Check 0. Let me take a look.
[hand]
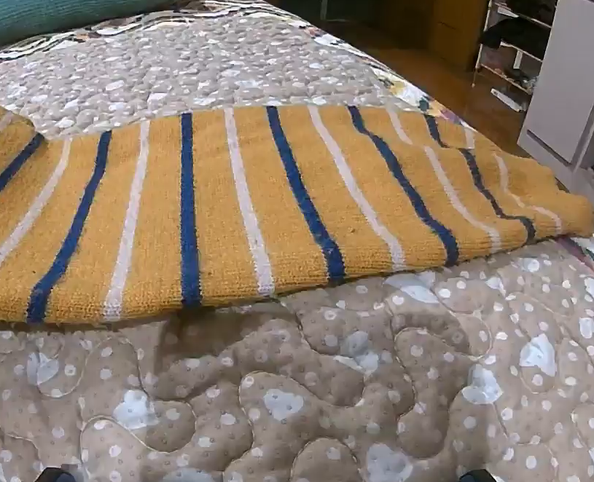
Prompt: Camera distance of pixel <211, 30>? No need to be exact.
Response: The depth is 434 millimetres.

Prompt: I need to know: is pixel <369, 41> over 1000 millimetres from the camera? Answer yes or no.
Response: yes

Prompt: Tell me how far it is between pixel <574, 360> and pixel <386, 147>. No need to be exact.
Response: Around 118 millimetres, point to point.

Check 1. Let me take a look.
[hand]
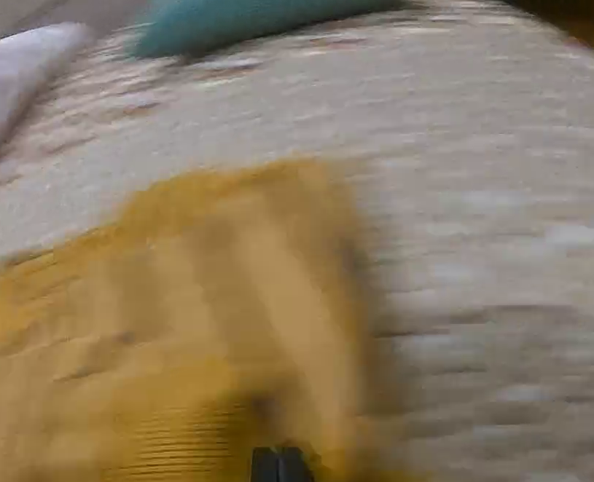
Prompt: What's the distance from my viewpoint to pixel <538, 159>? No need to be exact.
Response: That's 246 millimetres.

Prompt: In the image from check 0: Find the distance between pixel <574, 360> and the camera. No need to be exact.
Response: I'd estimate 129 millimetres.

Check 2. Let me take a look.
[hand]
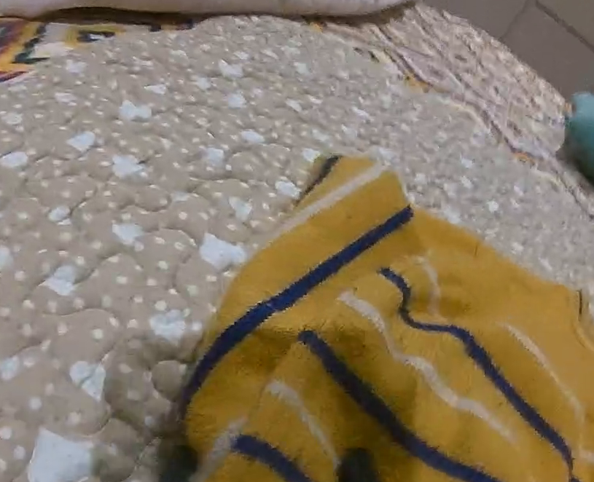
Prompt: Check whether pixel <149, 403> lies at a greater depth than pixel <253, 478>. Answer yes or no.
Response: yes

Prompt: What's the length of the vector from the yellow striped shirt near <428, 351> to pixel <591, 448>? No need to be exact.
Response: Best guess: 103 millimetres.

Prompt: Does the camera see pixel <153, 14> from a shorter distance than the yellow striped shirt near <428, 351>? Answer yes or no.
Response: no

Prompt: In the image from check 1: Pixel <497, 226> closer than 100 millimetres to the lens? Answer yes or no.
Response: no

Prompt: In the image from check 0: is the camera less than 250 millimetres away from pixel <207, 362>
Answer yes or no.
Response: yes

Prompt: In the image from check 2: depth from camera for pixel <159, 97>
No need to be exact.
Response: Depth: 226 millimetres.

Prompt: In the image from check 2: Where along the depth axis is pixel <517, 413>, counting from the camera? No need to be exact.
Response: 133 millimetres.

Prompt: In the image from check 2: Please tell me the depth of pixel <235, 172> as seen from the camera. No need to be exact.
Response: 206 millimetres from the camera.

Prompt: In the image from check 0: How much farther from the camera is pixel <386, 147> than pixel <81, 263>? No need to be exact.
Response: My estimate is 65 millimetres.

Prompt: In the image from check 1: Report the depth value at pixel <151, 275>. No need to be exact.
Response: Looks like 215 millimetres.

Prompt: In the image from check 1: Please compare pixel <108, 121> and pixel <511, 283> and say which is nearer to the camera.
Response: Pixel <511, 283> is nearer the lens.

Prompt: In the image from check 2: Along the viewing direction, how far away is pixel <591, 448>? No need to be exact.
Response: Close to 151 millimetres.

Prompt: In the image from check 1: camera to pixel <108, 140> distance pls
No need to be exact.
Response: Close to 490 millimetres.

